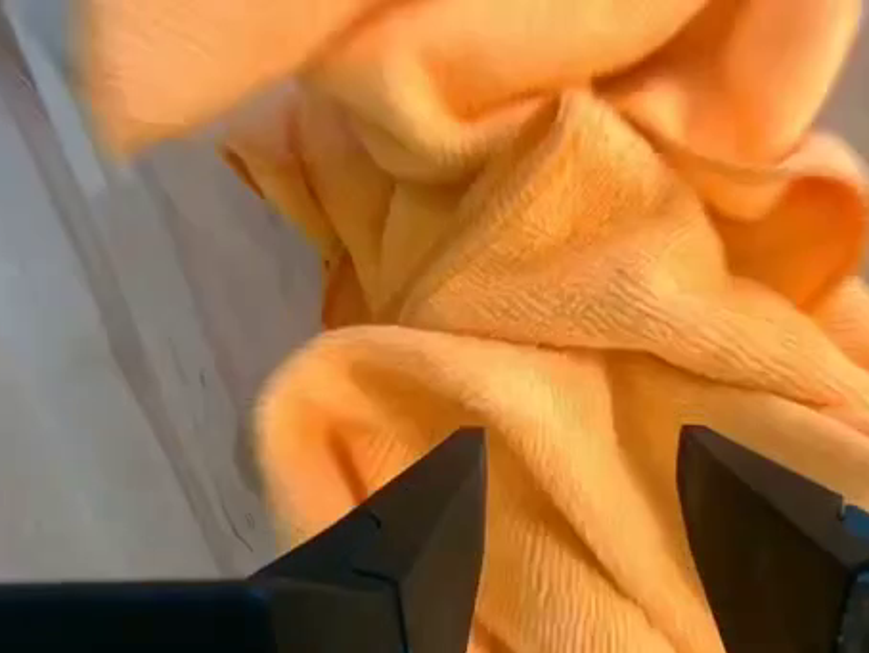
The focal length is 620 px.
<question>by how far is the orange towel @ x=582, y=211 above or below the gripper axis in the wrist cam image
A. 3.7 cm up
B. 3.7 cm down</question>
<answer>A.</answer>
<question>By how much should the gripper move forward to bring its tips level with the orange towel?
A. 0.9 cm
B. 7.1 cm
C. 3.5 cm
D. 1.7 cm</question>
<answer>C.</answer>
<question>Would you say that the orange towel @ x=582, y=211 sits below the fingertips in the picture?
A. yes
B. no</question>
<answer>B.</answer>
